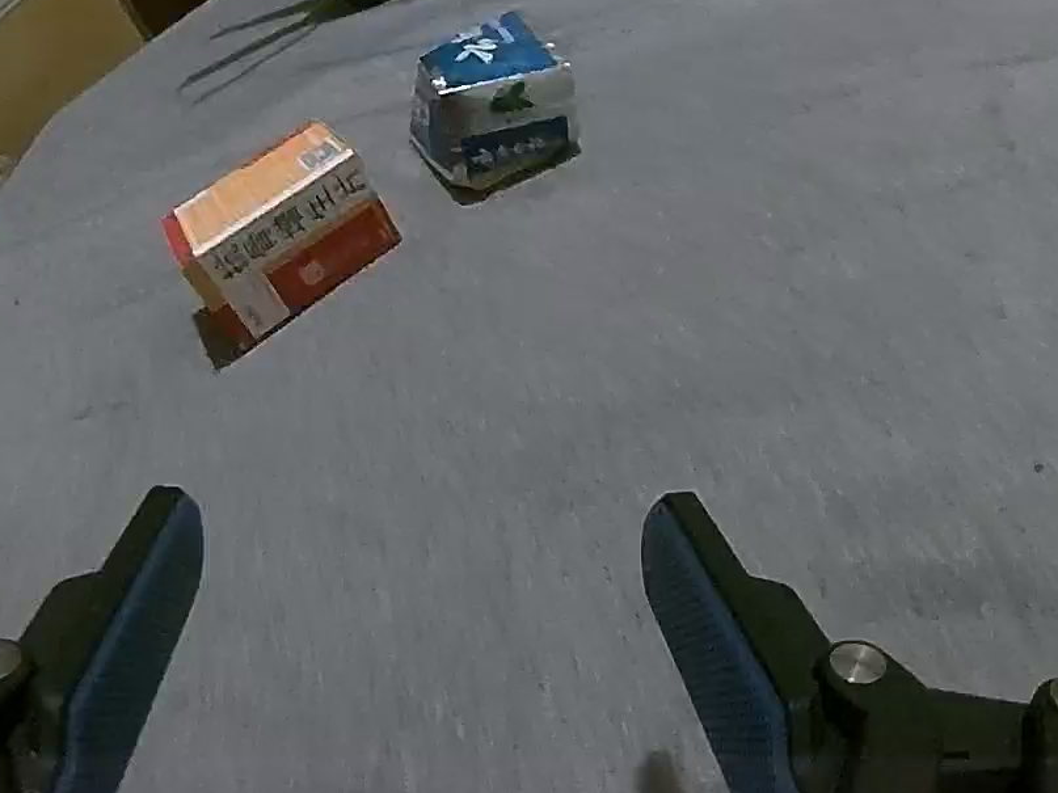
Is the orange box @ [285, 226] found to the left or right of the blue box @ [493, 113] in this wrist-cam image?
left
Quick check: is the orange box @ [285, 226] less than 2.4 in wide? Write 1 for yes and 0 for no.
0
